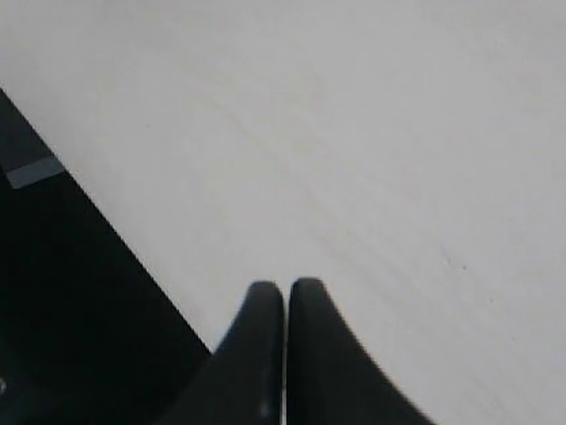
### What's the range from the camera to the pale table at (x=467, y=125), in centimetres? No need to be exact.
31

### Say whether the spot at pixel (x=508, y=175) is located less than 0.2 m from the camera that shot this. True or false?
False.

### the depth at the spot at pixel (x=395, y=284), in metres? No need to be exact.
0.32

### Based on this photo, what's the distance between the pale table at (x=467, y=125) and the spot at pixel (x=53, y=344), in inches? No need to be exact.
10

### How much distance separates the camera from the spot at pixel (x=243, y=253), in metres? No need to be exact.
0.34

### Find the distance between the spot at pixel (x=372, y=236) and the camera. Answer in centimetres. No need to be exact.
32

